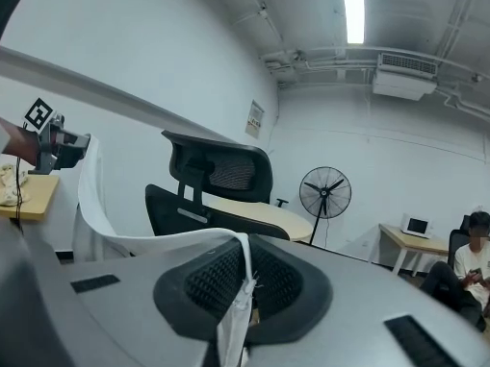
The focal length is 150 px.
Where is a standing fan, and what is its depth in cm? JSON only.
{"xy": [325, 193], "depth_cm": 201.7}
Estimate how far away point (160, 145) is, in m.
1.289
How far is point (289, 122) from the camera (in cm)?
279.3
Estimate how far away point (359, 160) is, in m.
2.097
